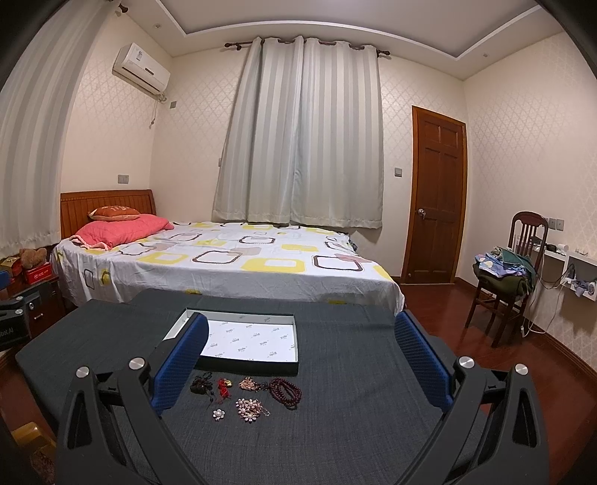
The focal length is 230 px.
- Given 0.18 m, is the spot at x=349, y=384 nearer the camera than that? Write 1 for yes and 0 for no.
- 0
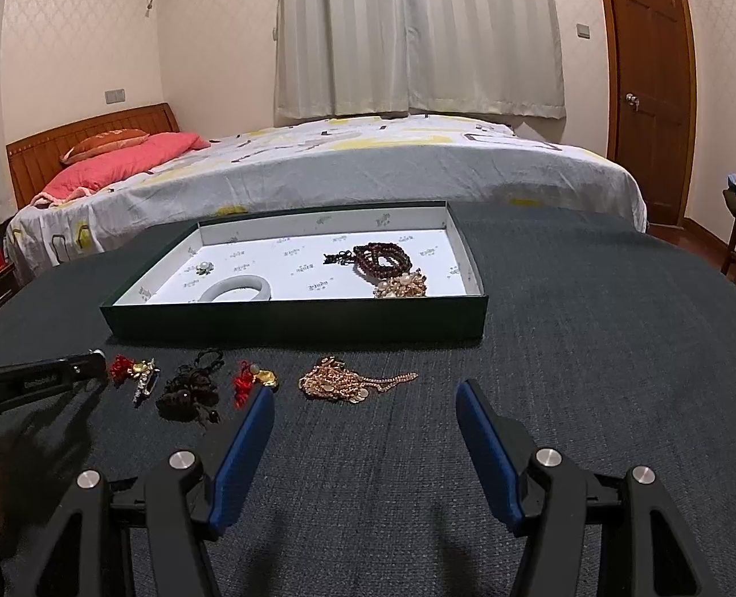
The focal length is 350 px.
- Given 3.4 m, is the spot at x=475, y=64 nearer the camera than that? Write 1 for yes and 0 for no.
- 1
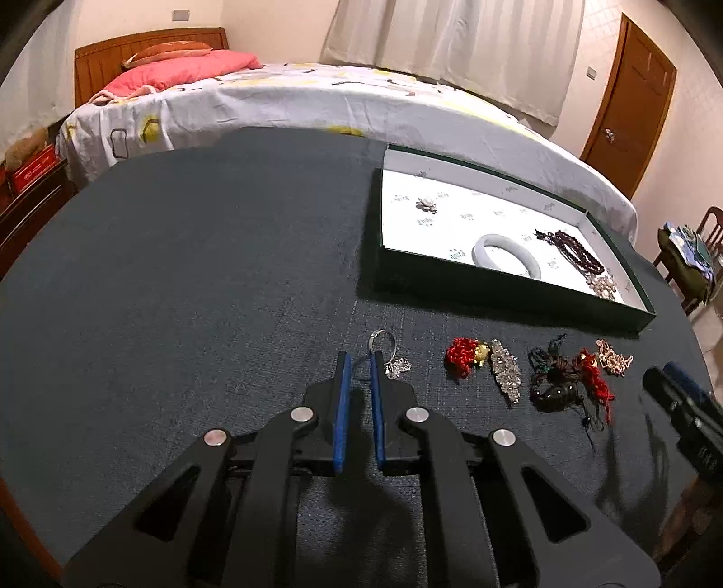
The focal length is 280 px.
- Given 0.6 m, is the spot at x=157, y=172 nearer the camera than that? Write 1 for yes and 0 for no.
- 1
